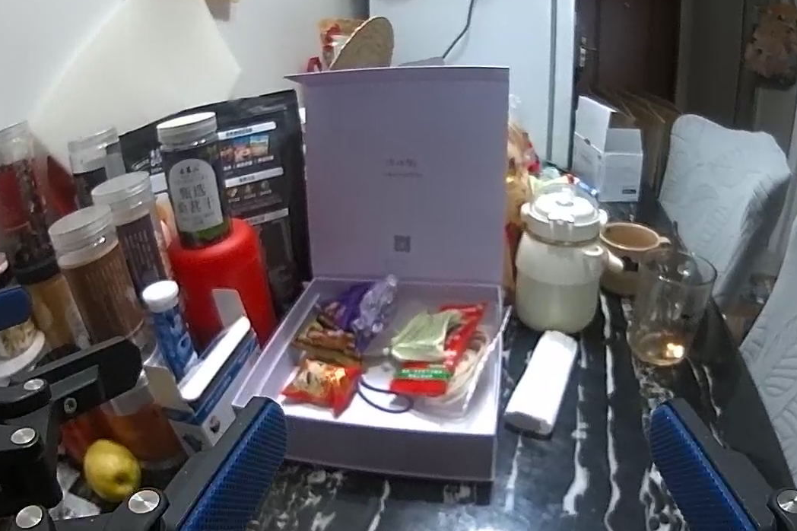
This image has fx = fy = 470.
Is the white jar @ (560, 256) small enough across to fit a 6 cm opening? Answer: No
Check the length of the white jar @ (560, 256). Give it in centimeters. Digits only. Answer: 15.4
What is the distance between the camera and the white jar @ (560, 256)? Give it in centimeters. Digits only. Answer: 47.4
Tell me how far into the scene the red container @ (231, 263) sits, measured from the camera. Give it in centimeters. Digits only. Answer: 40.0
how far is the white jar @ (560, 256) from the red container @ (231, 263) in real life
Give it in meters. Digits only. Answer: 0.325
